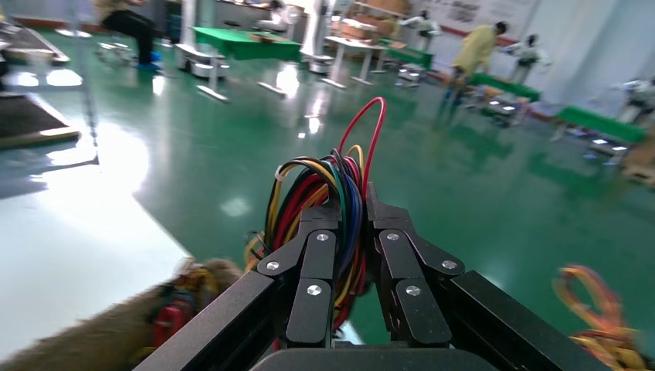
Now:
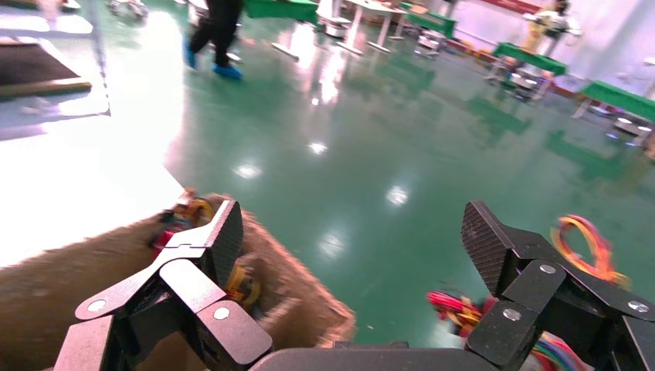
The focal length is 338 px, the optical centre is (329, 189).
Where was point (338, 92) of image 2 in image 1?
[324, 126]
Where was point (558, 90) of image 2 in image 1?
[534, 115]
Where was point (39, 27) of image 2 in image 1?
[28, 82]
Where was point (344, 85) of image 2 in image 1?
[330, 119]
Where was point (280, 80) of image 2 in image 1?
[267, 117]
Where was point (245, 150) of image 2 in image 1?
[233, 189]
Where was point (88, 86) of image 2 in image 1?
[76, 135]
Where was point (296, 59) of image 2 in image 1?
[282, 96]
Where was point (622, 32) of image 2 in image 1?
[587, 59]
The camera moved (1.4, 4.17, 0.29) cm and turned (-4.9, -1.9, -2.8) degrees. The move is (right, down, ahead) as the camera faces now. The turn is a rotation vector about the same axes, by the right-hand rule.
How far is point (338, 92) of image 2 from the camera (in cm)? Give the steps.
Match in image 1: (324, 126)
Lens distortion: small
With the camera's turn undone = (324, 126) rotated by (4.9, 1.9, 2.8) degrees = (339, 96)
Parallax in y = 96 − 92 = 4 px, too small to triangulate
Estimated depth ≈ 318.7 cm
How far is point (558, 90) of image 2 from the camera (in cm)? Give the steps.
Match in image 1: (534, 115)
Lens distortion: small
With the camera's turn undone = (534, 115) rotated by (4.9, 1.9, 2.8) degrees = (559, 93)
Parallax in y = 93 − 90 = 3 px, too small to triangulate
Estimated depth ≈ 523.1 cm
